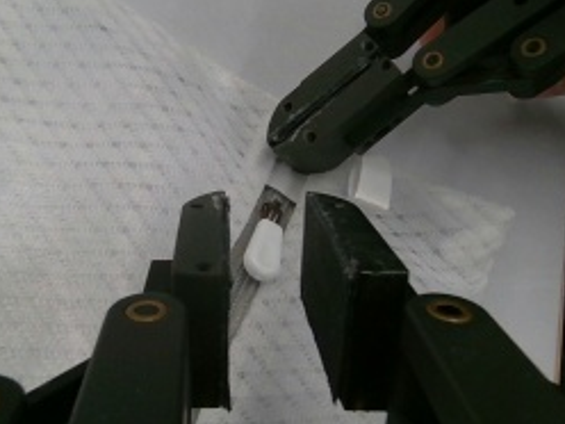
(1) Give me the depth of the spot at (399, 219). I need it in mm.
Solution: About 165 millimeters.
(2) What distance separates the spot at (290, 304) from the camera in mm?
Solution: Close to 139 millimeters.
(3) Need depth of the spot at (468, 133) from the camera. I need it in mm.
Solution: 212 millimeters from the camera.
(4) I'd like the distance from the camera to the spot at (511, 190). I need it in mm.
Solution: Depth: 209 millimeters.
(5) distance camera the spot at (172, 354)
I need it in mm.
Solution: 60 millimeters from the camera.
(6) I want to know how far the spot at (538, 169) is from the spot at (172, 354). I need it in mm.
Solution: Best guess: 204 millimeters.
